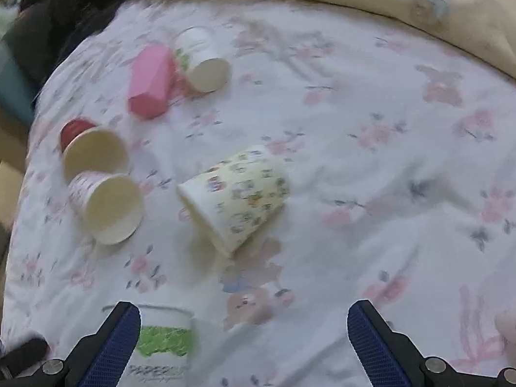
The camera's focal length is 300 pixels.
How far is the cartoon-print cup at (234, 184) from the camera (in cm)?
22.8
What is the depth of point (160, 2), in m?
0.585
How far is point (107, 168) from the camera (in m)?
0.323
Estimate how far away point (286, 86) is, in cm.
31.3
